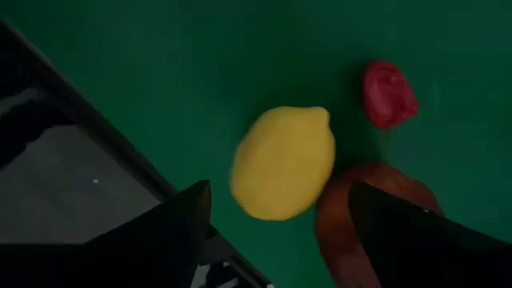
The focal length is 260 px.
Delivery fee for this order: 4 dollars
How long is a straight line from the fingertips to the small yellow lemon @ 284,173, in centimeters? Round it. 2 cm
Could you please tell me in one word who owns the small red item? Unknown
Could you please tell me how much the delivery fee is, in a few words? 4 dollars
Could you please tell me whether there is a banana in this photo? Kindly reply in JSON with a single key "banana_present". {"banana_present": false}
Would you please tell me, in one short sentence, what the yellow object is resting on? The yellow object is resting on a green surface.
